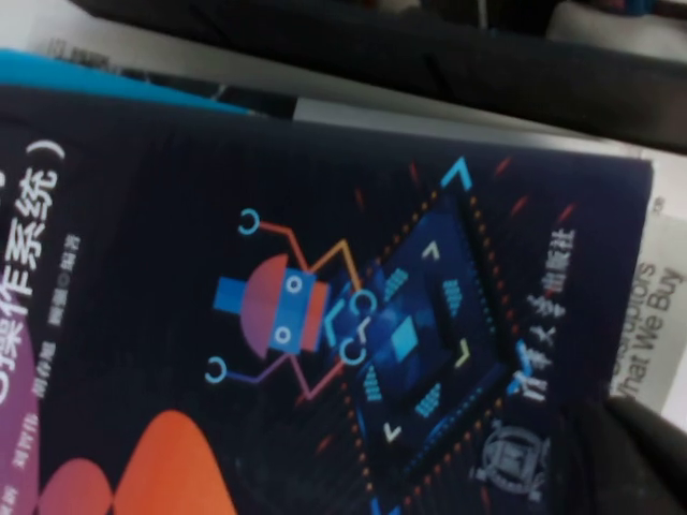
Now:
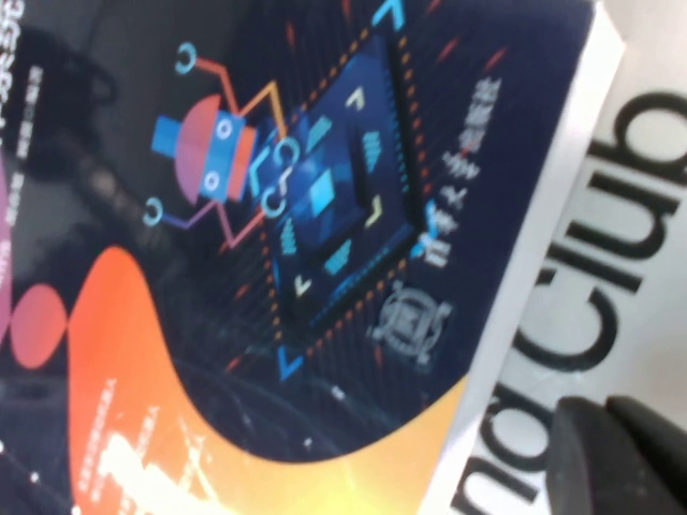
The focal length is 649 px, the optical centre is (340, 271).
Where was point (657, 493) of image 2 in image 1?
on the gripper
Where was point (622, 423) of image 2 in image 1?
on the gripper
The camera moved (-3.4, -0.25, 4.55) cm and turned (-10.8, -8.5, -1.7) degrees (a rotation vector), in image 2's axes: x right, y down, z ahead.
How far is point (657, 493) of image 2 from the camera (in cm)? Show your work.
Match in image 1: it moves with the camera, so can't triangulate
Depth: about 8.4 cm
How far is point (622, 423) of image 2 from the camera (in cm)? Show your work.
Match in image 1: it moves with the camera, so can't triangulate
Depth: about 10.4 cm
